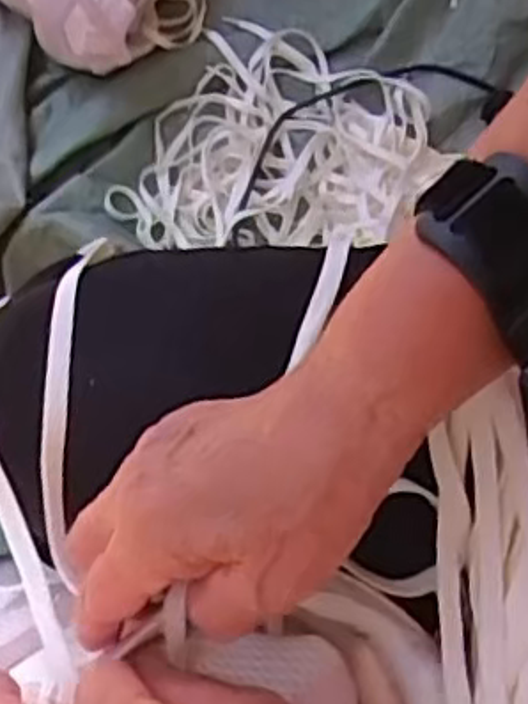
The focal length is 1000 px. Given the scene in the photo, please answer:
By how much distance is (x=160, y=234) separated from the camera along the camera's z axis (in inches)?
32.29

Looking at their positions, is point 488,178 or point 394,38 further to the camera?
point 394,38

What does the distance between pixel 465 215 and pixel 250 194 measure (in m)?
0.562

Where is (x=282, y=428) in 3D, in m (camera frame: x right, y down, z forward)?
(0.005, 0.022, 0.292)

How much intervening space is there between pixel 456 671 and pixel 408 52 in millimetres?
640

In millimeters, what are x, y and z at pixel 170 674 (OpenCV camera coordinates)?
(-31, 107, 337)

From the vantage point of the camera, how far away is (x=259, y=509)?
0.938ft

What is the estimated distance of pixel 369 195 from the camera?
762 mm

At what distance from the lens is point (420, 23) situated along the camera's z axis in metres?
0.882

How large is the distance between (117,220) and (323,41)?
0.833ft

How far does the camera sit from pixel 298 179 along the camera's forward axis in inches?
33.00

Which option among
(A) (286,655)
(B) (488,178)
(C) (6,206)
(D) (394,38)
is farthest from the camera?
(D) (394,38)

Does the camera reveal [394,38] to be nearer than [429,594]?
No

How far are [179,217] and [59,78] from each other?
17.7 cm

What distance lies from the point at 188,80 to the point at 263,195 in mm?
137

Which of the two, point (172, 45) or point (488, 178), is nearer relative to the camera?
point (488, 178)

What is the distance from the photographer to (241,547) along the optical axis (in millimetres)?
287

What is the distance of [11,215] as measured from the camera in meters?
0.775

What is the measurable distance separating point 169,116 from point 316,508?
2.137 ft

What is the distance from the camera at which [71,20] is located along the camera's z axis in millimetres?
807

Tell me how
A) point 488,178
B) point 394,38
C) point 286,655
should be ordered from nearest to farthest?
point 488,178, point 286,655, point 394,38

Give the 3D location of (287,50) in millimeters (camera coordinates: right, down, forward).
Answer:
(21, -269, 884)

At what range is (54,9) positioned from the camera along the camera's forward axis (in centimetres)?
82.3
